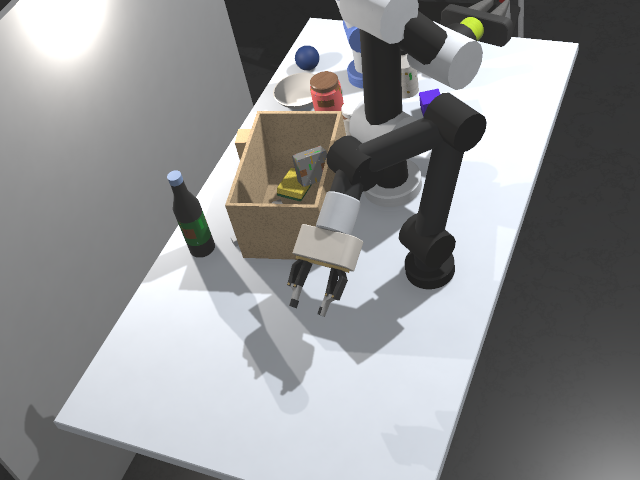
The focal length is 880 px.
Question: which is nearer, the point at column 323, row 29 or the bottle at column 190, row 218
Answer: the bottle at column 190, row 218

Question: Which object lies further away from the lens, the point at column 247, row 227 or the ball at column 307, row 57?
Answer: the ball at column 307, row 57

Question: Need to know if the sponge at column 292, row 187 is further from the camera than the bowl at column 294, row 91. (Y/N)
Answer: N

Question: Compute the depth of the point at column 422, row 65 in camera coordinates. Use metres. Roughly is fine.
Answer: 1.8 m

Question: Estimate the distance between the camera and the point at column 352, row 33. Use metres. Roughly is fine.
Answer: 2.2 m

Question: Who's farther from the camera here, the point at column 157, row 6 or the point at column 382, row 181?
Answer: the point at column 157, row 6

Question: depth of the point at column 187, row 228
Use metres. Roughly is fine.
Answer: 1.9 m

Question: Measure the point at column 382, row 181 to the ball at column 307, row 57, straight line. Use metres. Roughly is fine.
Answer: 0.5 m

